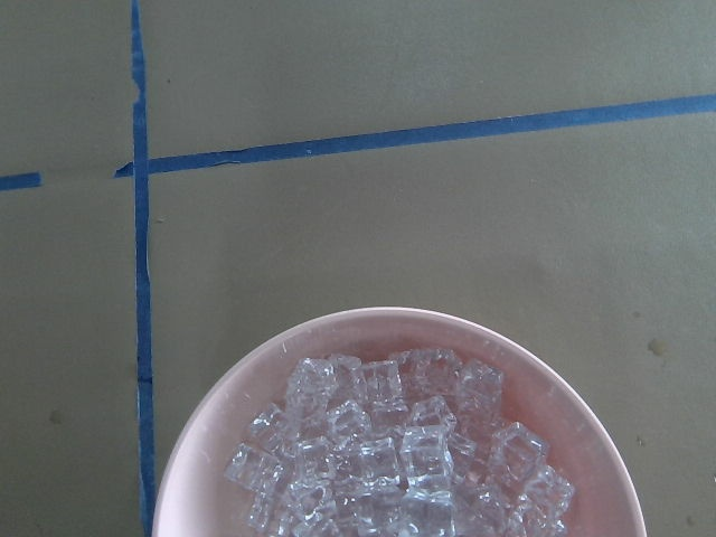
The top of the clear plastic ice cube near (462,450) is 43 millimetres above the table.
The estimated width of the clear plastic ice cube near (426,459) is 24 millimetres.
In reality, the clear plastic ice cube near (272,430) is 21 millimetres wide.
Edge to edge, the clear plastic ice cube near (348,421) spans 21 millimetres.
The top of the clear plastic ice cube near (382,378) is 51 millimetres above the table.
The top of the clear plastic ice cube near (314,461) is 47 millimetres above the table.
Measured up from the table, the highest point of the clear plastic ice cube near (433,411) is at 46 millimetres.
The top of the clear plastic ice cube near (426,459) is 55 millimetres above the table.
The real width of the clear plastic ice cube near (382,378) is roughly 17 millimetres.
